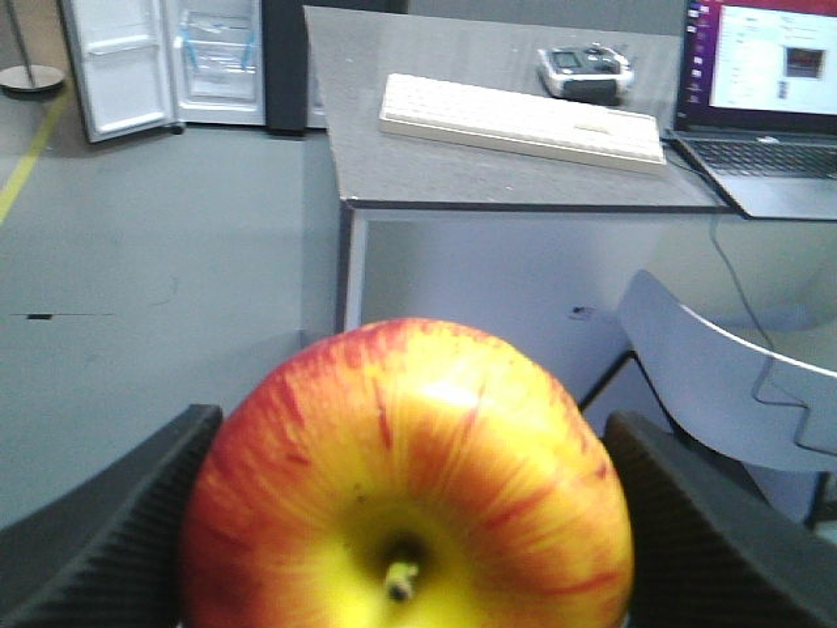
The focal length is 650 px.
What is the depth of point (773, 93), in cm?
106.0
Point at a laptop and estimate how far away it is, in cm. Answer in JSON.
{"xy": [765, 93], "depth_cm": 105.9}
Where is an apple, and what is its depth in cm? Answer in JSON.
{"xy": [419, 459], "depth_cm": 9.2}
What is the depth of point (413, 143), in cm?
95.5
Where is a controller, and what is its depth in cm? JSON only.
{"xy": [585, 68], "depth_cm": 117.6}
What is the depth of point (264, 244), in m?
2.309
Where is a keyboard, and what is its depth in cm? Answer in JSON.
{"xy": [523, 119], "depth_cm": 98.8}
